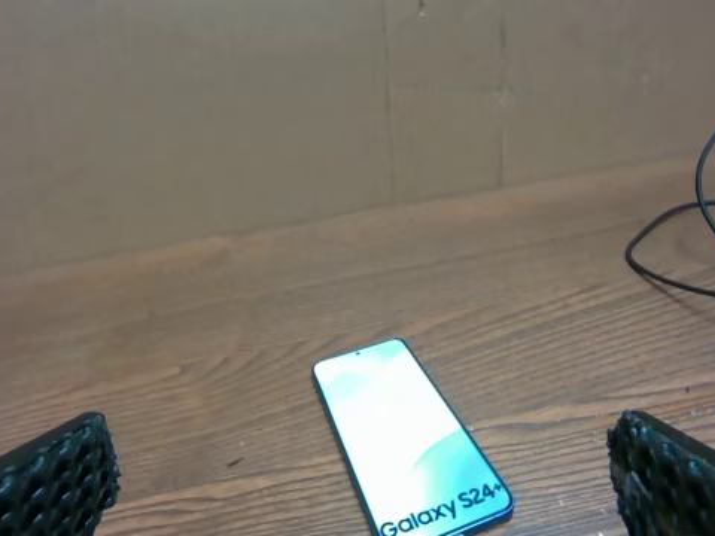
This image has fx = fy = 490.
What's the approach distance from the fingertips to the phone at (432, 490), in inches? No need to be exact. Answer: It's 4 inches.
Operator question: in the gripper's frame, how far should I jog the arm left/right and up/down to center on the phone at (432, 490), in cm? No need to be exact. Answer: Shift 5 centimeters right and 15 centimeters down.
